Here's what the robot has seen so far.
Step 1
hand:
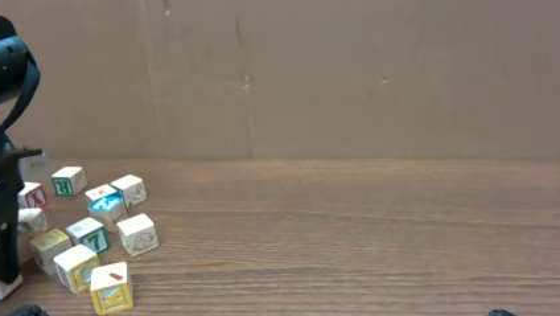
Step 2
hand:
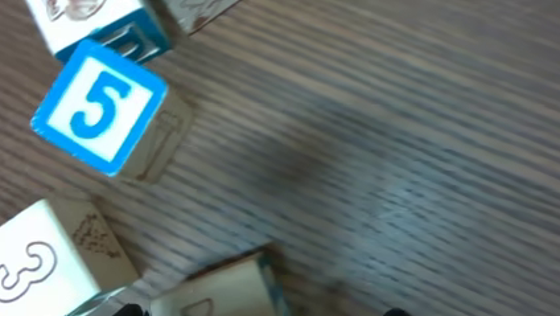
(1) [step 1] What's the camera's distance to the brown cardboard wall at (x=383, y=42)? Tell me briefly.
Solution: That's 55.9 cm.
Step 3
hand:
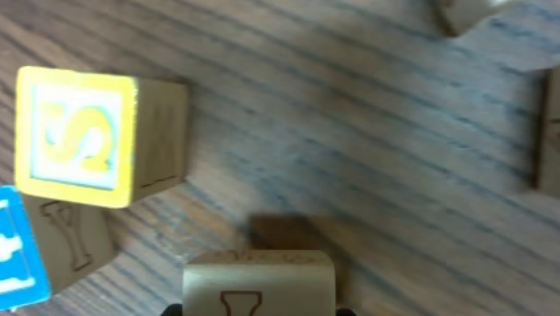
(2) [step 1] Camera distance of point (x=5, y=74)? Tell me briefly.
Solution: Approximately 33.1 cm.
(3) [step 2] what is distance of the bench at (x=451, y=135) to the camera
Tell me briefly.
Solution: Around 14.2 cm.
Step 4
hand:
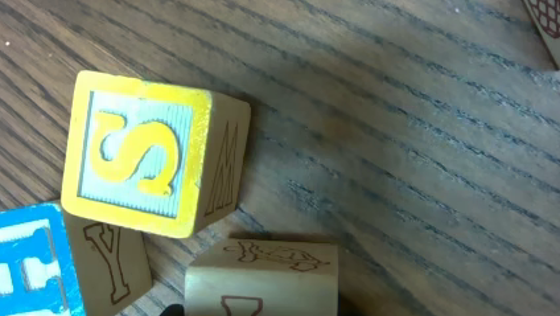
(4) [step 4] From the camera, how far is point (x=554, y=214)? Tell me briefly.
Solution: The camera is 10.1 cm from point (x=554, y=214).
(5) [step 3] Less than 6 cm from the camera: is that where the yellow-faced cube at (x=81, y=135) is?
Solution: no
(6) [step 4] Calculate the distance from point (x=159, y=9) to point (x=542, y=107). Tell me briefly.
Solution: Somewhere around 10.0 cm.
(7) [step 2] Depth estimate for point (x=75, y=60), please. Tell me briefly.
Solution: I'd estimate 11.9 cm.
